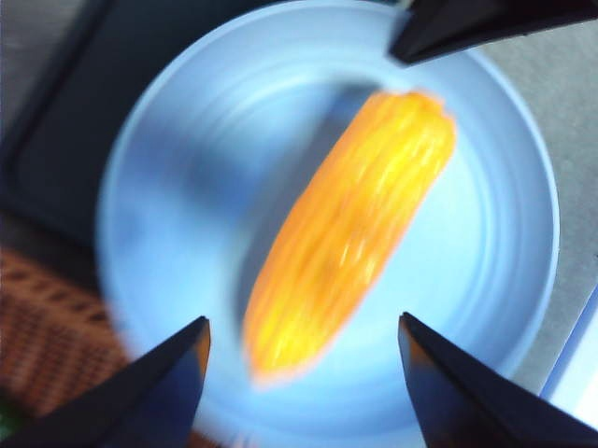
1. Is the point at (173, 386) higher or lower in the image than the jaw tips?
Lower.
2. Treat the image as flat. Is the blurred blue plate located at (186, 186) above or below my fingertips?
Above.
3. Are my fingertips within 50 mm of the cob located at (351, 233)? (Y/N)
N.
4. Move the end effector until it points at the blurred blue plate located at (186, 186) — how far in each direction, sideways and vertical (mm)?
65 left / 10 up
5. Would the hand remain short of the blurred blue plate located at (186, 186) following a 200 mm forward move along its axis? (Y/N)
N.
